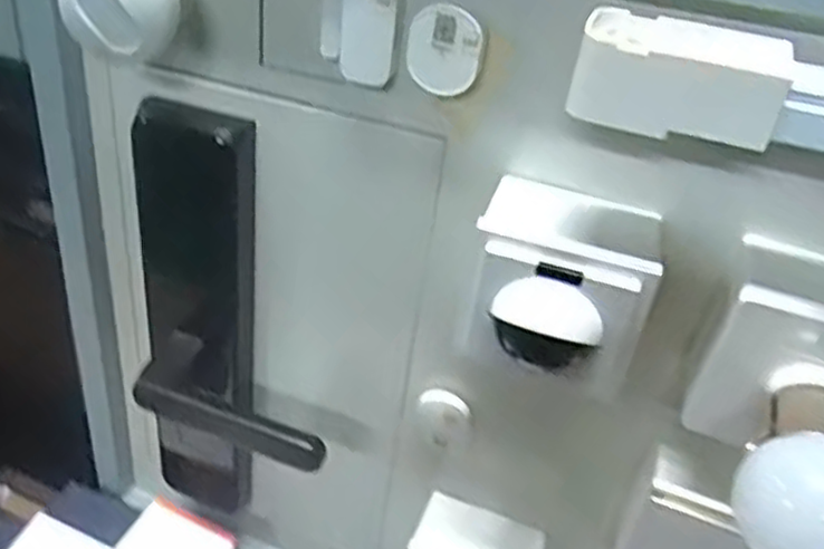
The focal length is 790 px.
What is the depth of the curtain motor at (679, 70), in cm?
32.6
